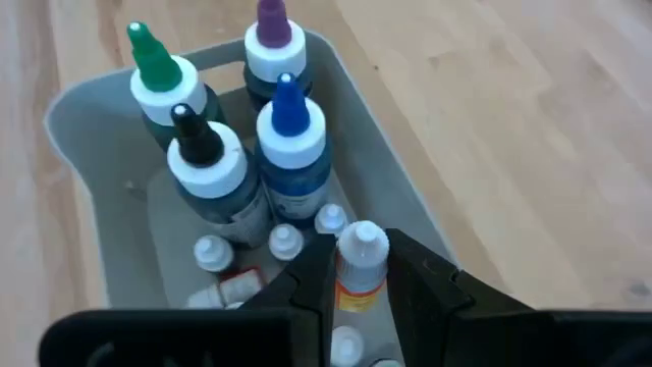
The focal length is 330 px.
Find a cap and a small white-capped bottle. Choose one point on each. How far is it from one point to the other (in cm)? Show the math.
Cap: at (214, 250), depth ~ 15.9 cm
Small white-capped bottle: at (286, 238), depth ~ 16.1 cm
Offset across the image ~ 3.5 cm
Depth offset = 16.1 - 15.9 = 0.2 cm
Distance = sqrt(offset across the image**2 + depth offset**2) = sqrt(3.5**2 + 0.2**2) = 3.5 cm
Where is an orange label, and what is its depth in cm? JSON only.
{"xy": [354, 302], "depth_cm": 10.7}
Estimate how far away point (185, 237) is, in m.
0.20
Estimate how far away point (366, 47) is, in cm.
27.8
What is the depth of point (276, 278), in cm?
7.1
